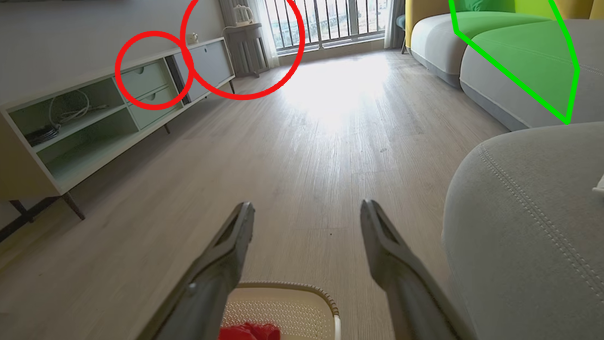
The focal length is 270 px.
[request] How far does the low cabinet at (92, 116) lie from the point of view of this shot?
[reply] 1.203m
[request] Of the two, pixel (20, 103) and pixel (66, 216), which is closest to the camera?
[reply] pixel (20, 103)
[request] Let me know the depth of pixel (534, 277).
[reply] 0.282m
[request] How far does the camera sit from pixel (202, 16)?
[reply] 2.549m
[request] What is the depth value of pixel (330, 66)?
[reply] 2.802m
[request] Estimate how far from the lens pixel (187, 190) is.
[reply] 1.164m
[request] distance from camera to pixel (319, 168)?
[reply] 1.106m
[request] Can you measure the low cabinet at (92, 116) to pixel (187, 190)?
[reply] 0.567m
